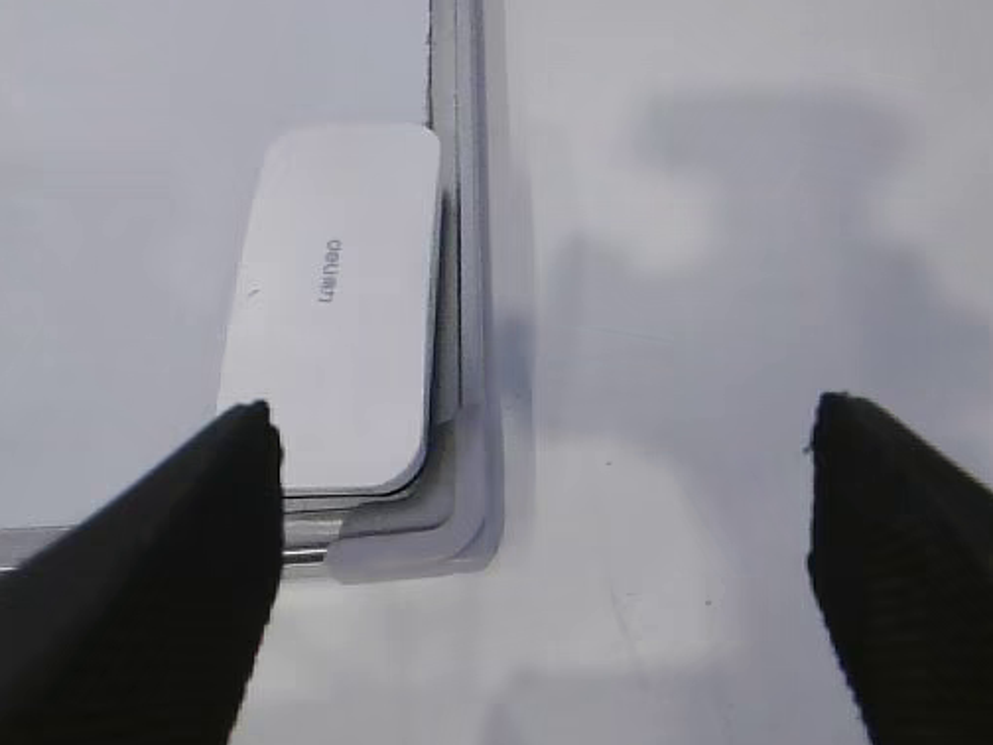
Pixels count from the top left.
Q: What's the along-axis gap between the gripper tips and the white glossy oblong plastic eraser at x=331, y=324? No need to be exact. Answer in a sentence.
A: Ignoring sideways offset, the white glossy oblong plastic eraser at x=331, y=324 is ahead of the fingertips along the approach axis by 16 centimetres.
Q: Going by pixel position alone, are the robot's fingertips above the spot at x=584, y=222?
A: No.
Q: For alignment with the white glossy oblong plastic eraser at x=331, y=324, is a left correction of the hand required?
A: yes
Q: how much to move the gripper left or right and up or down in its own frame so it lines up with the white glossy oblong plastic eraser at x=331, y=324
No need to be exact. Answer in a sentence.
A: To center the white glossy oblong plastic eraser at x=331, y=324 on the tool axis, the gripper moves 6 centimetres to the left and 7 centimetres down.
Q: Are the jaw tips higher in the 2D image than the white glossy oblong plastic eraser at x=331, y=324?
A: No.
